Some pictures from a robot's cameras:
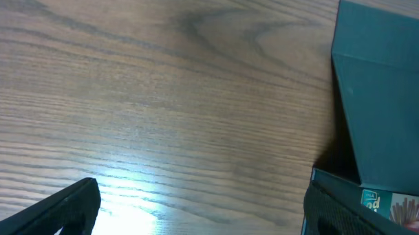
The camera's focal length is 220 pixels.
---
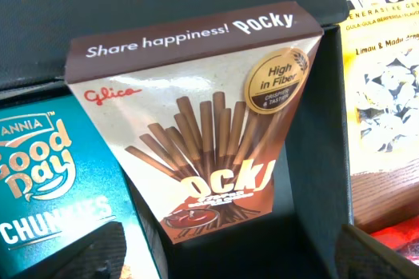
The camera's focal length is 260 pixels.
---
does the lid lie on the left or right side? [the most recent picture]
left
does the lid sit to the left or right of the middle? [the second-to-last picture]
right
